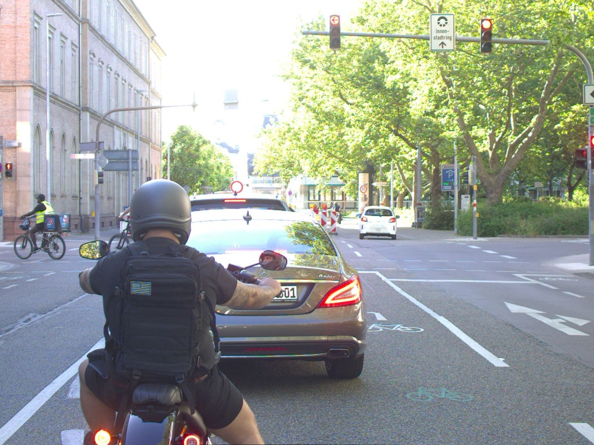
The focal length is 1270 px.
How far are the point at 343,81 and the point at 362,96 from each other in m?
4.64

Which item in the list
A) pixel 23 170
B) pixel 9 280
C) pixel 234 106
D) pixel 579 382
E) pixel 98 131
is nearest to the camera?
pixel 579 382

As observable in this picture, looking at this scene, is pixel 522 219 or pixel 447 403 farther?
pixel 522 219

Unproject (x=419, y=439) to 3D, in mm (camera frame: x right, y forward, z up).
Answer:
(789, 8200, -1390)

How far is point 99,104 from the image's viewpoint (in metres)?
60.7

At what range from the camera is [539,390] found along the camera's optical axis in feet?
34.1

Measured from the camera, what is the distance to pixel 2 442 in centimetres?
816

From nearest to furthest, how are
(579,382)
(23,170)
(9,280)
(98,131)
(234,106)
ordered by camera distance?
(579,382), (9,280), (23,170), (234,106), (98,131)

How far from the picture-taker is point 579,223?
52563mm

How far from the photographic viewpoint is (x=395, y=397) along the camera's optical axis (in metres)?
9.89

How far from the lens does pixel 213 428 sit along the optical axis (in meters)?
5.19

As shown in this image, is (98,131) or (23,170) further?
(98,131)

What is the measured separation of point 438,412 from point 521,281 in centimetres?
1603

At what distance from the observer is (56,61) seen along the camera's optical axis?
51.2m

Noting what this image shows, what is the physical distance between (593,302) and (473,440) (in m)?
12.5

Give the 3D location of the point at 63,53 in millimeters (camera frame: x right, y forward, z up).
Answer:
(-9869, 53678, 7111)

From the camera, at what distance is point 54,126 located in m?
51.0

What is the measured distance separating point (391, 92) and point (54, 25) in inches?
975

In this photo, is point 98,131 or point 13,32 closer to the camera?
point 13,32

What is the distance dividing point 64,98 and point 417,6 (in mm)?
15073

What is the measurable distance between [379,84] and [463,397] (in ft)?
232

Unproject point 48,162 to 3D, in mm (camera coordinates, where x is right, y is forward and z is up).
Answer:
(-9899, 50644, 2384)

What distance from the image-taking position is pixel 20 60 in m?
48.2
